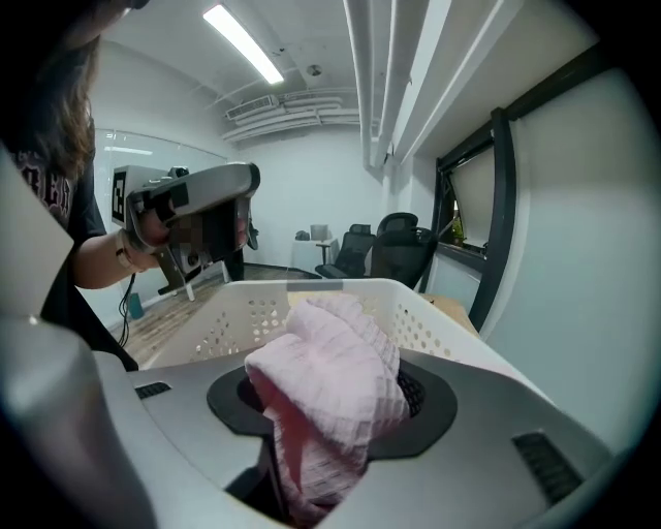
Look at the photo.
Operator: Estimate the distance between the camera and point (x=328, y=184).
Robot: 2.55 m
Operator: Estimate the distance between the camera and point (x=445, y=168).
Robot: 1.14 m
Operator: Estimate the distance between the camera and point (x=304, y=220).
Robot: 2.80 m
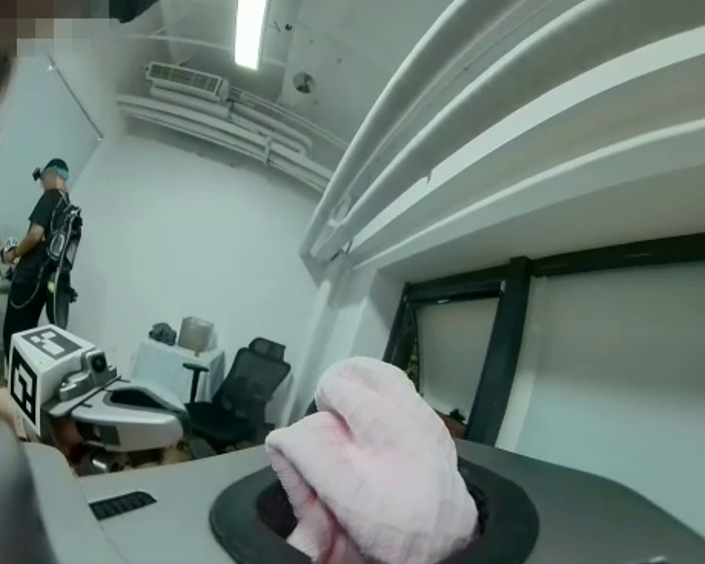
Operator: Estimate the distance between the camera and point (x=335, y=328).
Robot: 2.09 m
Operator: Estimate the distance between the camera and point (x=220, y=288).
Robot: 2.27 m
Operator: Estimate the distance between the camera and point (x=301, y=366).
Robot: 2.00 m
